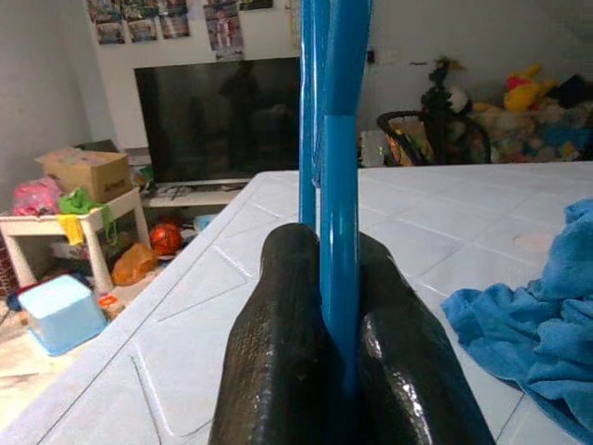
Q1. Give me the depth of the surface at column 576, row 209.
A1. Roughly 0.266 m from the viewpoint.

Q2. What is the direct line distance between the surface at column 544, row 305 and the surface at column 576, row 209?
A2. Around 0.082 m, point to point.

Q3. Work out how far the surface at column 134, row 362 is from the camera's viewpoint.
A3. The camera is 0.260 m from the surface at column 134, row 362.

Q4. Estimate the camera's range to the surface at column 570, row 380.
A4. The surface at column 570, row 380 sits about 0.194 m away.

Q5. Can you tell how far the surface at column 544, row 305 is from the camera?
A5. The depth is 0.231 m.

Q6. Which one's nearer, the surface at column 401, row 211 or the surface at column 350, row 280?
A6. Going with the surface at column 350, row 280.

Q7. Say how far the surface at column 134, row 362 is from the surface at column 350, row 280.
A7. They're about 0.248 m apart.

